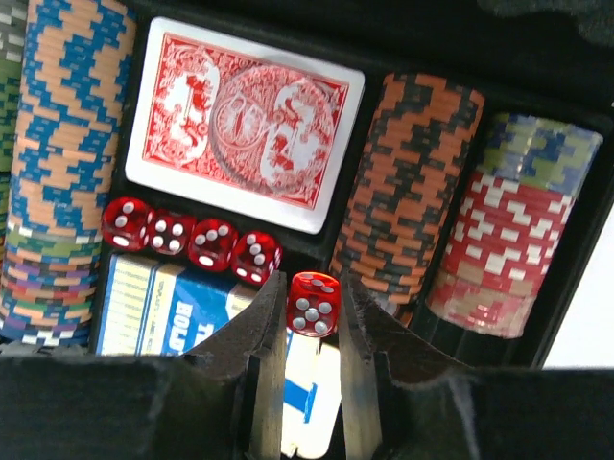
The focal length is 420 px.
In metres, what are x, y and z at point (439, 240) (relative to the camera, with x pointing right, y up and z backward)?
(0.055, -0.004, -0.170)

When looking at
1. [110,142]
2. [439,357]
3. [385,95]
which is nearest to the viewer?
[439,357]

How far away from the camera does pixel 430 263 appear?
0.171 meters

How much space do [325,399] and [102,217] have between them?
4.93 inches

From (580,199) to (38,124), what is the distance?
0.212 m

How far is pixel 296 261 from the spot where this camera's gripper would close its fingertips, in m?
0.037

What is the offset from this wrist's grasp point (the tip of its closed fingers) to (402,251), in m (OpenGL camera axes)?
(0.033, 0.009, -0.005)

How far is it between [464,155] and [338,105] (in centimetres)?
5.2

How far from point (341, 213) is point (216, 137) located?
60 mm

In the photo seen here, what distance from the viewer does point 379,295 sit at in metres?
0.160

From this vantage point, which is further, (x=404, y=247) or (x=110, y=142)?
(x=110, y=142)

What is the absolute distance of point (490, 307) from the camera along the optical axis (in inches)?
6.04

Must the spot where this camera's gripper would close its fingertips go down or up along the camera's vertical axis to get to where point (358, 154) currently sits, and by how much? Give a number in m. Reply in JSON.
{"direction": "up", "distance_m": 0.048}

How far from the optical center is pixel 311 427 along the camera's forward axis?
0.587 ft

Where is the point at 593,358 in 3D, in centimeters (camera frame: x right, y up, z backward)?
(14.0, -6.3, -19.6)

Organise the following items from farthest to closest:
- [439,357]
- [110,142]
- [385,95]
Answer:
[110,142]
[385,95]
[439,357]

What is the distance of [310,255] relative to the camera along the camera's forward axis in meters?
0.183

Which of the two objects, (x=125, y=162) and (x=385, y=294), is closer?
(x=385, y=294)

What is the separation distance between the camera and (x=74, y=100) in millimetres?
163

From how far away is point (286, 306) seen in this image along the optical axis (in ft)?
0.344

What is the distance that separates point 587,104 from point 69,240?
0.210 meters

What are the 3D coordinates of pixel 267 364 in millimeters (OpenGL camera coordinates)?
(-7, -22, -69)

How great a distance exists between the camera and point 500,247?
14.9 centimetres

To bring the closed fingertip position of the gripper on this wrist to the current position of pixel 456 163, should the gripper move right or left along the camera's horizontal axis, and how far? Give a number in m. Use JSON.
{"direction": "right", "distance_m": 0.052}

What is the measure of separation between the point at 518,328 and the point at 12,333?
21.5 cm

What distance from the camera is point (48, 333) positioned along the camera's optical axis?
0.187 metres
